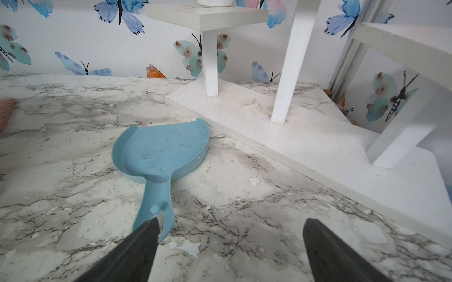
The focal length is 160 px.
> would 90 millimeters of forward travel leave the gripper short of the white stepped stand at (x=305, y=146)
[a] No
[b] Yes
b
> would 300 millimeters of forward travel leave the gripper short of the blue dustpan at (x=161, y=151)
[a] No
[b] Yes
a
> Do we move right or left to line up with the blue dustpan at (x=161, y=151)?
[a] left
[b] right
a
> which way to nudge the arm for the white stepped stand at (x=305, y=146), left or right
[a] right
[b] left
a
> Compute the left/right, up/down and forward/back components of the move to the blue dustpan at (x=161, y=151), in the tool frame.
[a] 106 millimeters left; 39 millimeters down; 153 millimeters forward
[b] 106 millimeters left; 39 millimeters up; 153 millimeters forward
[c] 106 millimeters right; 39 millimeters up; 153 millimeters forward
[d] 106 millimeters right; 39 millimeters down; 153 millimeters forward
a
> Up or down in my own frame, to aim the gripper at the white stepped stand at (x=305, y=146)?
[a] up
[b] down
b
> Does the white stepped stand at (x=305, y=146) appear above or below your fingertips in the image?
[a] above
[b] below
a
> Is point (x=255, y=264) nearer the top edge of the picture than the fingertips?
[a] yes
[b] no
b
